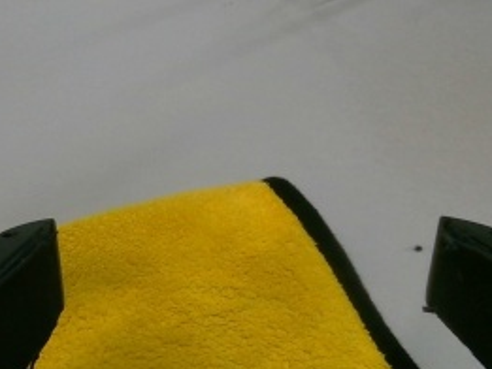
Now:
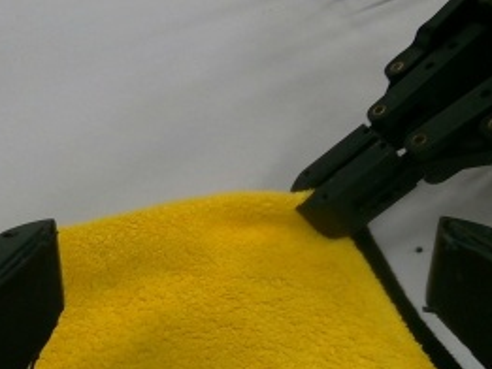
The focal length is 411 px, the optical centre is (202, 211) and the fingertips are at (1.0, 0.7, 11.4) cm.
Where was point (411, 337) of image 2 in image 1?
[374, 347]
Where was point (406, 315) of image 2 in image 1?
[369, 322]
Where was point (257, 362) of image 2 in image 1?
out of view
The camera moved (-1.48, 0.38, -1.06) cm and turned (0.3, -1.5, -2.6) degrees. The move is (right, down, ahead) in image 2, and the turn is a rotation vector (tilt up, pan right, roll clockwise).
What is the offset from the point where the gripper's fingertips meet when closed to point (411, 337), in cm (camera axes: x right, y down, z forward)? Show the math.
Same point in image 1: (374, 347)
Lens distortion: small
Without the rotation = (374, 347) rotated by (-0.3, 1.5, 2.6) degrees = (381, 359)
Shift in x = 381 - 411 = -30 px
Pixels from centre = 381 - 202 = 179 px
Depth = (focal length * move right - pixels from centre * move ahead) / shift = (411 * (-1.48) - 179 * (-1.06)) / (-30) = (-608.28 - (-189.74)) / (-30) = -418.54 / (-30) = 14.0 cm
Right of the camera = (x - centre x) * depth / focal length = (411 - 202) * 14.0 / 411 = 7.1 cm
Down from the camera = (y - centre y) * depth / focal length = (337 - 211) * 14.0 / 411 = 4.3 cm
From the fingertips = (right, down, depth) - fingertips = (7.1, 4.3, 14.0) - (1.0, 0.7, 11.4) = (6.1, 3.6, 2.6) cm
If I closed now, would that point be between the fingertips? no
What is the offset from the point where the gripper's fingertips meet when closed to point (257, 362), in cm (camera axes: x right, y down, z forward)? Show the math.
Same point in image 1: out of view, so can't triangulate
Estimated depth: about 13.9 cm
Right of the camera = (x - centre x) * depth / focal length = (257 - 202) * 13.9 / 411 = 1.9 cm
Down from the camera = (y - centre y) * depth / focal length = (362 - 211) * 13.9 / 411 = 5.1 cm
From the fingertips = (right, down, depth) - fingertips = (1.9, 5.1, 13.9) - (1.0, 0.7, 11.4) = (0.9, 4.4, 2.5) cm
If I closed now, would that point be between the fingertips? no
